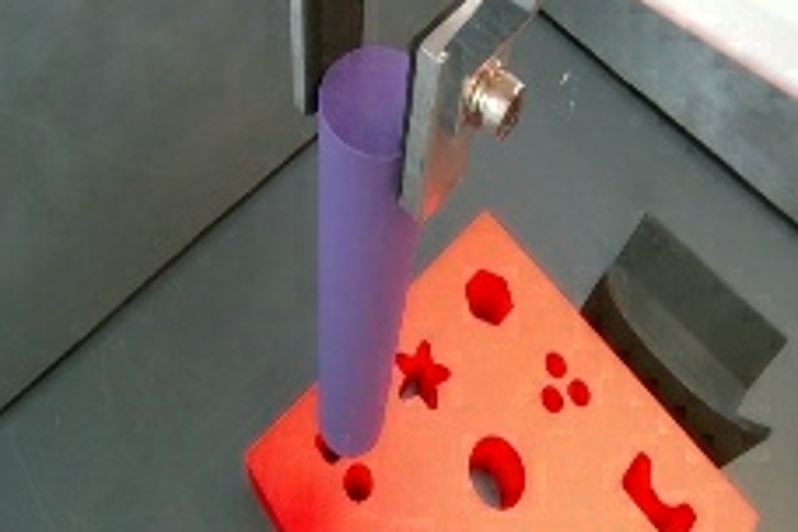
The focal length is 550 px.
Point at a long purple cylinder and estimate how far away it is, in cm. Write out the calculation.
Position in the image: (355, 264)
Endpoints: (321, 251), (412, 252)
Apparent span = sqrt((412 - 321)**2 + (252 - 251)**2) = 91 px
True span ~ 3.0 cm
Distance from the camera = focal length * true span / apparent span = 550 * 3.0 / 91 = 18.1 cm
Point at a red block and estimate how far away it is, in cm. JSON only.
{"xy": [551, 509], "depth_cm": 32.8}
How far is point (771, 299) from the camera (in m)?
0.46
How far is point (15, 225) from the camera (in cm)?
37.7
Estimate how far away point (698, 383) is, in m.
0.41
